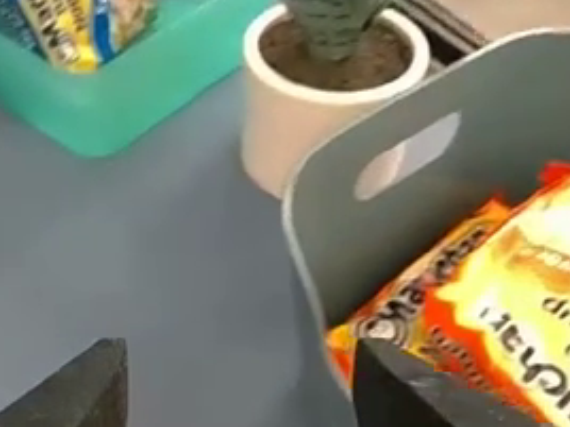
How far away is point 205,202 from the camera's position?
1.257ft

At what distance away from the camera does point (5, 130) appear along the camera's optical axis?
1.365 ft

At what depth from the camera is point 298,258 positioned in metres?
0.208

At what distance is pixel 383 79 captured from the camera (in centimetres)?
35.6

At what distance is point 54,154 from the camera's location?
1.327 feet

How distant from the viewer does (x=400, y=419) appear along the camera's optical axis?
0.296 feet

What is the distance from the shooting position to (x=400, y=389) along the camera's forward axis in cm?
9.0

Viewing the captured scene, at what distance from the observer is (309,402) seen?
0.929 ft

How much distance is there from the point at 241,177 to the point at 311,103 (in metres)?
0.079

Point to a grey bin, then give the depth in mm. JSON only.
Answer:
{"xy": [515, 113], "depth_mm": 310}

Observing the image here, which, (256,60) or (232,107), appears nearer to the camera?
(256,60)

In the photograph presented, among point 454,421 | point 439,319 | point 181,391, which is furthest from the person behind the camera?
point 181,391

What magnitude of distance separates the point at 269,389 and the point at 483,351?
0.100m

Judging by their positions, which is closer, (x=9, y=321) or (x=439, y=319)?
(x=439, y=319)

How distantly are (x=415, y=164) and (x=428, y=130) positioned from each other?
0.015 m

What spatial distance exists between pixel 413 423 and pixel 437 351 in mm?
191

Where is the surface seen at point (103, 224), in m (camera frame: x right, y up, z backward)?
(-0.098, -0.006, -0.367)

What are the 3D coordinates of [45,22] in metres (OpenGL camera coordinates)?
(-0.145, 0.116, -0.412)
